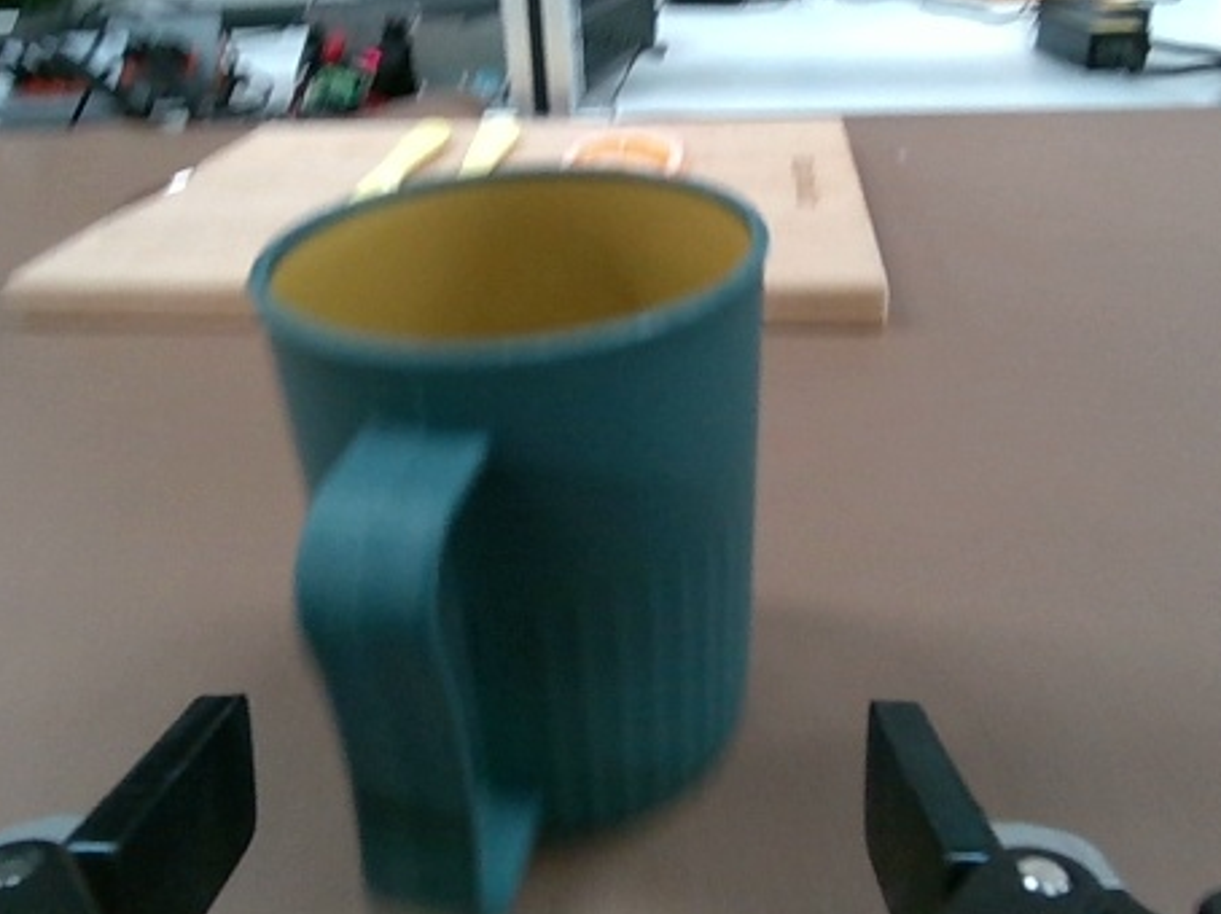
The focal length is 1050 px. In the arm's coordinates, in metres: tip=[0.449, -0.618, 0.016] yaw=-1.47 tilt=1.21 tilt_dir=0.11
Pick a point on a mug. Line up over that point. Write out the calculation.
Mug: pixel (539, 514)
Where the gripper would land: (559, 760)
Error right in the image ≈ 0.002 m
Error up in the image ≈ -0.001 m
Image right, in the arm's axes = (cos(yaw), sin(yaw)) = (cos(-1.47), sin(-1.47)) = (0.101, -0.995)
Image up, in the arm's axes = (-sin(yaw), cos(yaw)) = (0.995, 0.101)
Move = error right · image right + error up · image up = 0.002 · (0.101, -0.995) + (-0.001) · (0.995, 0.101) = (-0.001, -0.002) m
New position = tip + move = (0.449, -0.618) + (-0.001, -0.002) = (0.448, -0.620) m
Distance to move = √((-0.001)² + (-0.002)²) = 0.002 m
Lined up to begin with (within 0.02 m)? 0.002 < 0.02, so yes
